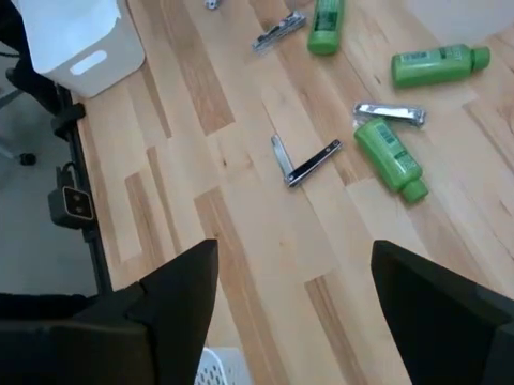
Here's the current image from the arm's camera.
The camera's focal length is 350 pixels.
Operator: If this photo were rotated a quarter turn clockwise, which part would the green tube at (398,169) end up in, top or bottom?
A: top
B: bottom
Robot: B
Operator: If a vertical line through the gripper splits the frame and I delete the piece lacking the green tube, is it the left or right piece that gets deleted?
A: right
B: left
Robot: B
